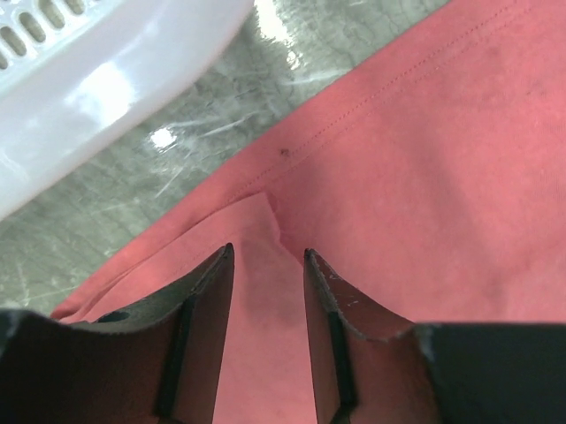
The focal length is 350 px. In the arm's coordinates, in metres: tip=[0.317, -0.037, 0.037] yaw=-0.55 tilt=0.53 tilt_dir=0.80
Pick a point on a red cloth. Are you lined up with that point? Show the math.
Red cloth: pixel (419, 172)
Going straight down, the gripper lands at: (264, 231)
Offset right in the image: about 0.077 m
Offset up in the image: about 0.030 m
Image right, in the arm's axes = (cos(yaw), sin(yaw)) = (cos(-0.55), sin(-0.55)) = (0.853, -0.523)
Image up, in the arm's axes = (-sin(yaw), cos(yaw)) = (0.523, 0.853)
Move = offset right * image right + offset up * image up = 0.077 * (0.853, -0.523) + 0.030 * (0.523, 0.853) = (0.081, -0.015) m
Goal = tip + move = (0.317, -0.037) + (0.081, -0.015) = (0.398, -0.052) m
Distance to move = sqrt(0.081^2 + (-0.015)^2) = 0.082 m
Lined up (within 0.02 m)? 0.082 >= 0.02, so no
